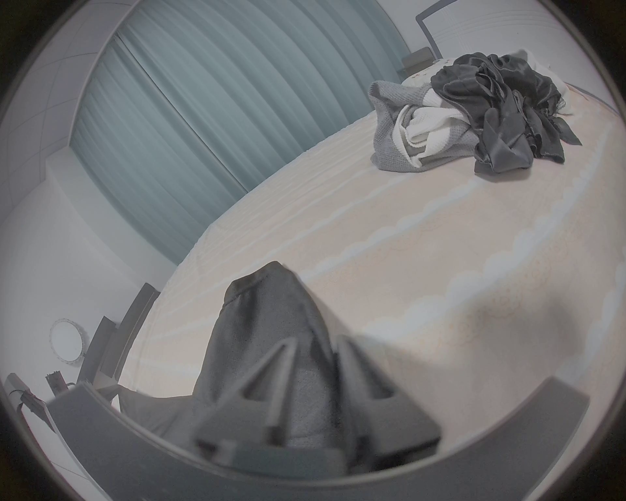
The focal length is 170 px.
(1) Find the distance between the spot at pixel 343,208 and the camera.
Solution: 211 mm
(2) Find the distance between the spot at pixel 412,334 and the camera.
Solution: 80 mm
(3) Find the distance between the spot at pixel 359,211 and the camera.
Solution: 186 mm
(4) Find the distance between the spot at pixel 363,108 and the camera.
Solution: 976 mm
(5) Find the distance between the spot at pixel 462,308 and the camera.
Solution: 71 mm
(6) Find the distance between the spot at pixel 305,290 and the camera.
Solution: 153 mm
